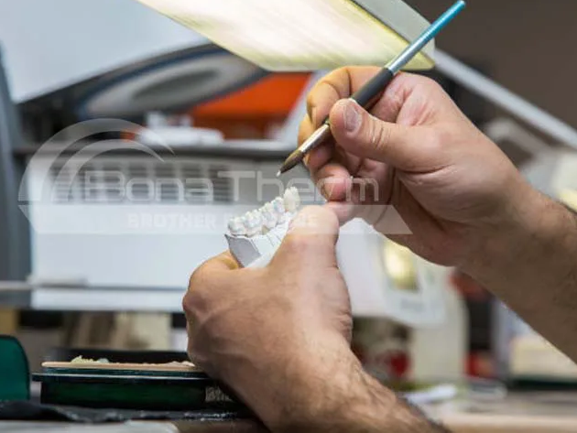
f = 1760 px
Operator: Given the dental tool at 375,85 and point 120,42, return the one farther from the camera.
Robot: It's point 120,42.
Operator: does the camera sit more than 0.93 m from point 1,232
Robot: Yes
